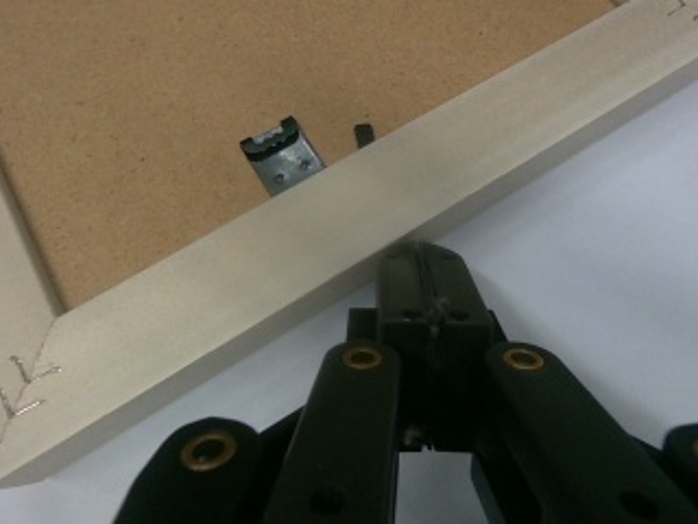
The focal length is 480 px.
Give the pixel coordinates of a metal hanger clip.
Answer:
[280,156]

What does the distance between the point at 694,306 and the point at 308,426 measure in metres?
0.138

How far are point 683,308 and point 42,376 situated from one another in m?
0.174

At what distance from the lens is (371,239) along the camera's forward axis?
0.367 feet

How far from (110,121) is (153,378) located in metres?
0.112

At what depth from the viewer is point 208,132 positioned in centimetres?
16.5

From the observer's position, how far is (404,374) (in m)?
0.078

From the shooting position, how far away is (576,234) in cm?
15.0

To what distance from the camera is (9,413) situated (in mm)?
105

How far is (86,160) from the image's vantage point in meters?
0.166

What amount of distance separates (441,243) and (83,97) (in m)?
0.140

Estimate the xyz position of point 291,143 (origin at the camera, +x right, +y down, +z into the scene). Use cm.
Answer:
(-1.7, -3.6, 14.6)

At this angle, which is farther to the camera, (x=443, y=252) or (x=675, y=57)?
(x=675, y=57)

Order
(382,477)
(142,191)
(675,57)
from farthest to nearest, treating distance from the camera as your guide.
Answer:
1. (142,191)
2. (675,57)
3. (382,477)

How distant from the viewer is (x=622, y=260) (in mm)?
147

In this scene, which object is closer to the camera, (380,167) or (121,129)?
(380,167)

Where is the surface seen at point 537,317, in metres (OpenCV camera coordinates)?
(0.058, 0.017, 0.142)

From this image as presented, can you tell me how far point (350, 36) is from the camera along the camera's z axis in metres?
0.176
